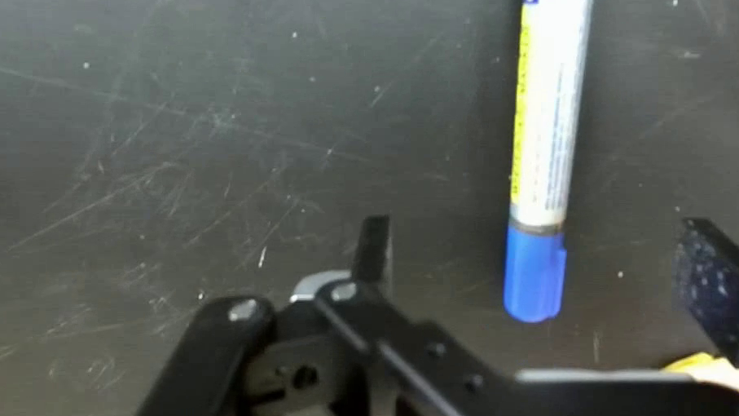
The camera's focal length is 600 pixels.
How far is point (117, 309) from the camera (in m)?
0.224
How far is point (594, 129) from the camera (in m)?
0.187
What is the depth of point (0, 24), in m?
0.177
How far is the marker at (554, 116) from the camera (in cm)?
17.5
